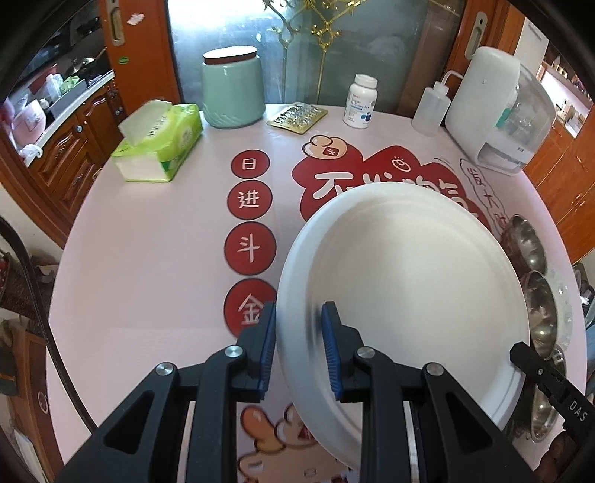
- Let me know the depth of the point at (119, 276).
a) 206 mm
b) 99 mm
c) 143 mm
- a
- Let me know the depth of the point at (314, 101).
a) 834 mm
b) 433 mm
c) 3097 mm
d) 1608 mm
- b
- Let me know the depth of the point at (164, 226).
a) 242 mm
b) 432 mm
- a
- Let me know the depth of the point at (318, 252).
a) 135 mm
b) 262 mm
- a
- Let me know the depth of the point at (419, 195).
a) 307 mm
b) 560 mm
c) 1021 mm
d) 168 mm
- d
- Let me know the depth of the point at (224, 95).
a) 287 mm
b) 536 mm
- a
